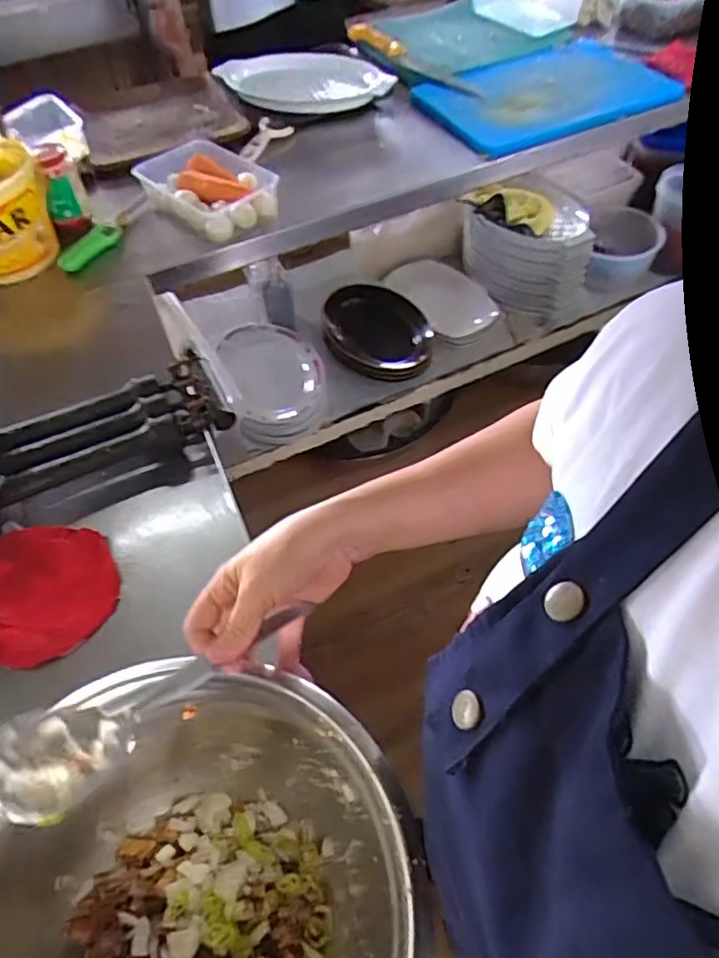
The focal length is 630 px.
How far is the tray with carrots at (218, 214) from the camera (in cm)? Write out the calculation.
Edge pixels: (146, 160), (269, 221)
Physical span: about 23.0 cm
Apparent span = sqrt((269 - 146)^2 + (221 - 160)^2) = 137 px
Distance from the camera = focal length * physical span / apparent span = 630 * 23.0 / 137 = 105.8 cm
